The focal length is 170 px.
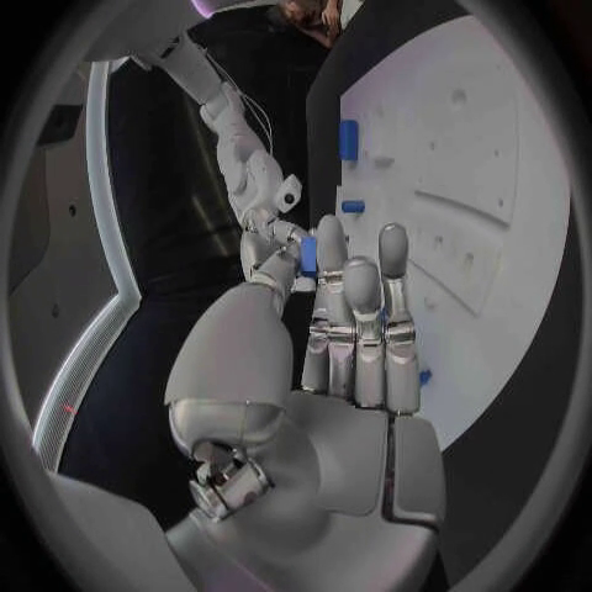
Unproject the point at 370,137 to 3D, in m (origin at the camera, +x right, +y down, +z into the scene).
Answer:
(0.109, -0.192, 0.193)

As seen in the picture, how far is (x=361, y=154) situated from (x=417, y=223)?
157 mm

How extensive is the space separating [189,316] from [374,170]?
140.7 cm

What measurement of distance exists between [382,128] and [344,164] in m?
0.157

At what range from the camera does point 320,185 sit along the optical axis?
50.6 cm

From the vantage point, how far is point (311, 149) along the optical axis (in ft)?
1.738

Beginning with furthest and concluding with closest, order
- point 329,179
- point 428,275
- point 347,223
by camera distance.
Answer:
1. point 329,179
2. point 347,223
3. point 428,275

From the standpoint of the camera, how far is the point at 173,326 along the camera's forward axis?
108.9 cm

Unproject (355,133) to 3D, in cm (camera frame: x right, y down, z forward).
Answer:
(9.9, -22.5, 22.5)

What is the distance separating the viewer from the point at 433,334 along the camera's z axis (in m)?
0.151

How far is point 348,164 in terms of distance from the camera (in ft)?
0.945

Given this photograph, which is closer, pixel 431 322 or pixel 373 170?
pixel 431 322

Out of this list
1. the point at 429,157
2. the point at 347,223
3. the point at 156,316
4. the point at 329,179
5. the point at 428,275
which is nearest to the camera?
the point at 429,157

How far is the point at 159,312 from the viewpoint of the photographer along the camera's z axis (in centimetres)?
119.7

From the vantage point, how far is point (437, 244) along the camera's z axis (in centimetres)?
12.9

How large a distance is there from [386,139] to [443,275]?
5.91 inches

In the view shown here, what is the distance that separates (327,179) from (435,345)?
17.25 inches

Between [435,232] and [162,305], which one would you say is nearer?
[435,232]

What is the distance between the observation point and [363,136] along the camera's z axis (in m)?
0.212

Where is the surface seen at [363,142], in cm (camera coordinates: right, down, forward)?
(10.8, -20.4, 21.8)

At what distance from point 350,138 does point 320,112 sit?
0.285m

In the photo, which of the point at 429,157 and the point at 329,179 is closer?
the point at 429,157

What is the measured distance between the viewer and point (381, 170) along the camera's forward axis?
0.198 metres
